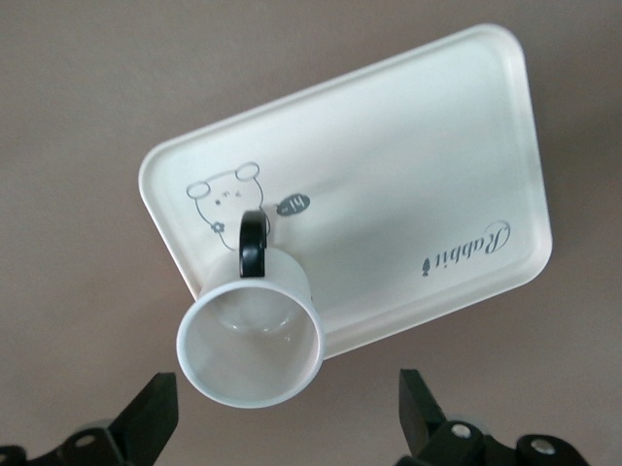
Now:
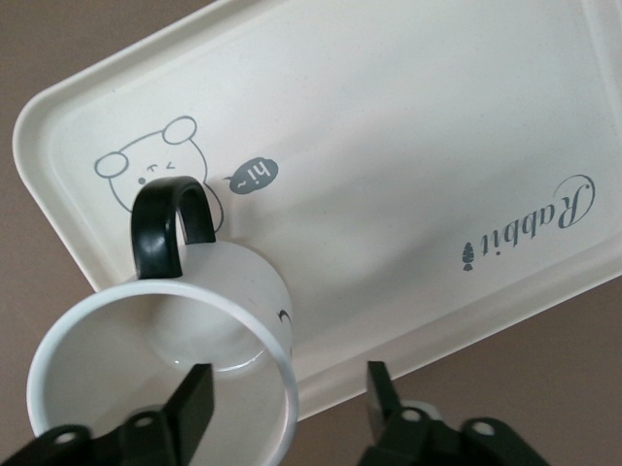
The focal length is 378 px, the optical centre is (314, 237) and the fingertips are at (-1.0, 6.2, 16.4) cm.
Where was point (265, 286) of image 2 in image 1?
[302, 280]
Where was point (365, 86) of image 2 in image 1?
[372, 155]
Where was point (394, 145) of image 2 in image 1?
[386, 193]
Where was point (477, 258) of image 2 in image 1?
[432, 269]
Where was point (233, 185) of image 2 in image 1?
[279, 210]
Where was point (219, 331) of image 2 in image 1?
[270, 308]
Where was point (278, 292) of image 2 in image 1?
[306, 283]
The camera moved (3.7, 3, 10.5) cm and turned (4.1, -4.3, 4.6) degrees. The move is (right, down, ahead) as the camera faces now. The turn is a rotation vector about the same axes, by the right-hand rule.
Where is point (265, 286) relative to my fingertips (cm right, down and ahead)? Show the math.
Match in image 1: (302, 280)
Lens distortion: small
Corrected for the turn = (302, 280) rotated by (-4.1, 4.3, -4.6) degrees = (335, 307)
Shift in x = 335 - 265 = 70 px
Pixels from centre = 335 - 314 = 21 px
Depth = (focal length · move right - pixels from centre · move ahead) / shift = (378 · 3.7 - 21 · 10.5) / 70 = (1398.6 - 220.5) / 70 = 1178.1 / 70 = 16.8 cm
Right of the camera = (x - centre x) · depth / focal length = (265 - 314) · 16.8 / 378 = -2.2 cm
Down from the camera = (y - centre y) · depth / focal length = (286 - 237) · 16.8 / 378 = 2.2 cm
Offset = (right, down, depth) - fingertips = (-2.2, 2.2, 16.8) - (-1.0, 6.2, 16.4) = (-1.2, -4.0, 0.4) cm
Between the fingers? no
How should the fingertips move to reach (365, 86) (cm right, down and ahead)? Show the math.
Match in image 1: (372, 155)
Lens distortion: small
Corrected for the turn = (372, 155) rotated by (-4.1, 4.3, -4.6) degrees = (395, 176)
Shift in y = 176 - 86 = 90 px
Pixels from centre = 176 - 237 = -61 px
Depth = (focal length · move down - pixels from centre · move ahead) / shift = (378 · 3 - (-61) · 10.5) / 90 = (1134 - (-640.5)) / 90 = 1774.5 / 90 = 19.7 cm
Right of the camera = (x - centre x) · depth / focal length = (365 - 314) · 19.7 / 378 = 2.7 cm
Down from the camera = (y - centre y) · depth / focal length = (86 - 237) · 19.7 / 378 = -7.9 cm
Offset = (right, down, depth) - fingertips = (2.7, -7.9, 19.7) - (-1.0, 6.2, 16.4) = (3.7, -14.1, 3.3) cm
Between the fingers? no
